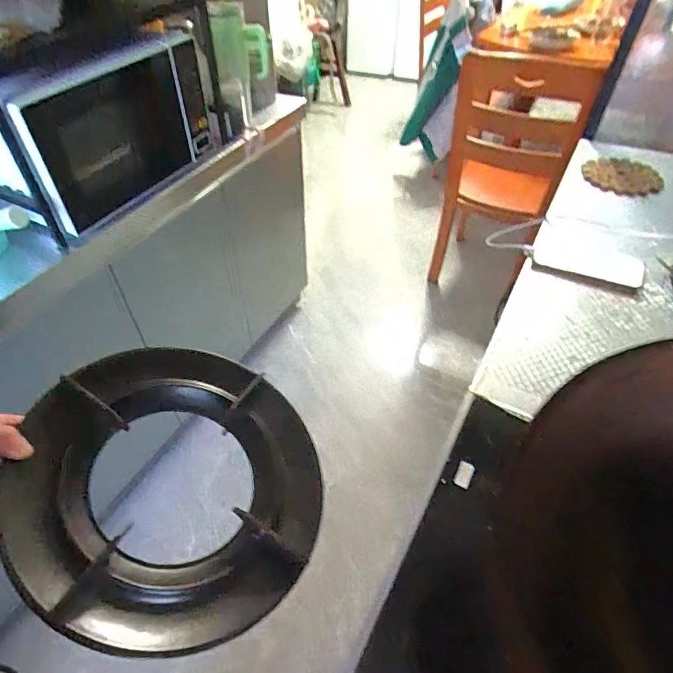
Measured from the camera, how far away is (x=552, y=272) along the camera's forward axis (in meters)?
0.781

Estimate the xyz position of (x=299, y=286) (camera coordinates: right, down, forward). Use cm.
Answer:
(-14.5, -18.9, 169.9)

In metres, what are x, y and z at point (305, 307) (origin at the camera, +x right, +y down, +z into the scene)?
(-0.130, -0.115, 1.818)

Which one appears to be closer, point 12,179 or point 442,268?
point 12,179

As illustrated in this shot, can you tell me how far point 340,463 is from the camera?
1.350 m

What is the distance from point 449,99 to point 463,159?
0.809 meters

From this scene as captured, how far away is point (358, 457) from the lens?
1.379m

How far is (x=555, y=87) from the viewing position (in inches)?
60.35

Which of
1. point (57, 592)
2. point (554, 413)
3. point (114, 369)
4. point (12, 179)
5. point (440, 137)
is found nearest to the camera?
point (57, 592)

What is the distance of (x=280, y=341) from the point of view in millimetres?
1664

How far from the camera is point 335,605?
109.1 cm

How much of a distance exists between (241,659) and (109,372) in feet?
3.136

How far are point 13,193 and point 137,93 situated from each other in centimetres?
30.0

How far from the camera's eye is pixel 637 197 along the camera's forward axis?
0.941m

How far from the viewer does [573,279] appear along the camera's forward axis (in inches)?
30.38

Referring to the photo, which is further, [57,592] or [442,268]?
[442,268]

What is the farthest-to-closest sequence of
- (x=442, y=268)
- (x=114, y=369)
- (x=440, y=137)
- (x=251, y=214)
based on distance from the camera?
(x=440, y=137) → (x=442, y=268) → (x=251, y=214) → (x=114, y=369)

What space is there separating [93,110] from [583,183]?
38.54 inches

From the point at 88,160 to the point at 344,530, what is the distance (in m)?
1.086

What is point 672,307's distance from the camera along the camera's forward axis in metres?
0.723

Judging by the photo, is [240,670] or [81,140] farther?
[240,670]

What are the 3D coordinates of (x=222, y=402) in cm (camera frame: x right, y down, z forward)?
(-11.4, 6.5, 43.4)

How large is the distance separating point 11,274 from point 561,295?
3.183 feet
